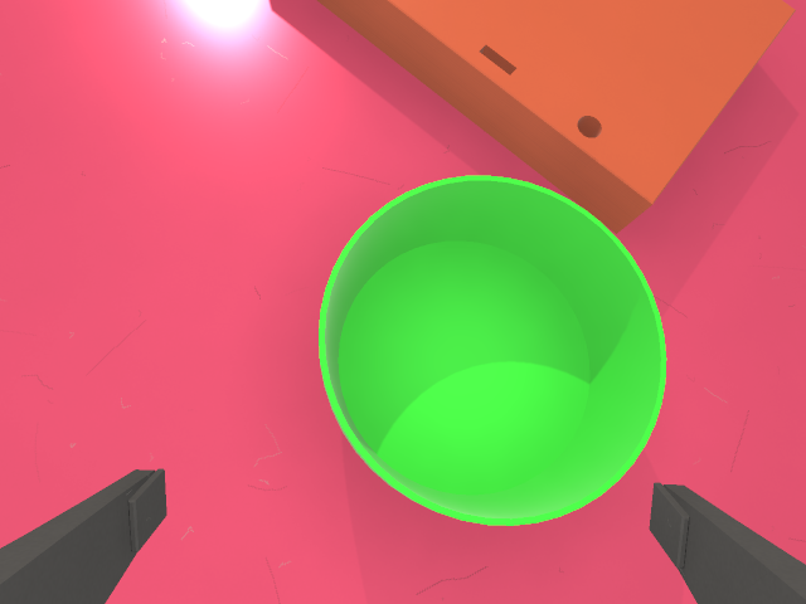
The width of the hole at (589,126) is 1.0 centimetres.
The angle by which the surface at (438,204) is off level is 86 deg.
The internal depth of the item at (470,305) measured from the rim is 3.9 centimetres.
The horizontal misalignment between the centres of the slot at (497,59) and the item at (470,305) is 11.4 centimetres.
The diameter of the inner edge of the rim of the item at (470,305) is 10.3 centimetres.
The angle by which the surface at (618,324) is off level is 83 deg.
